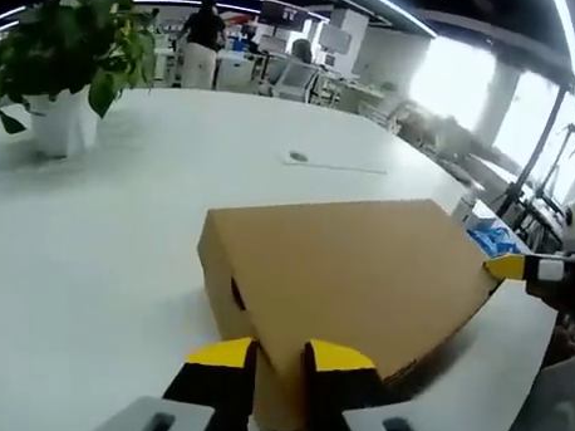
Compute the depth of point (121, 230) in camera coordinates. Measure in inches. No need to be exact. Roughly 10 in.
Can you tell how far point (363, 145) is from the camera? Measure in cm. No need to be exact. I'd say 77 cm.
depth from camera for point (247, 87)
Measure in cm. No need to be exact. Approximately 270 cm.
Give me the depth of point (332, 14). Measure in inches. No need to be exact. Approximately 178 in.
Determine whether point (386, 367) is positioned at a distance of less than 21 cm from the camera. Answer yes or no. Yes
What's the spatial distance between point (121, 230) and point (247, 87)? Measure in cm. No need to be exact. About 285 cm.
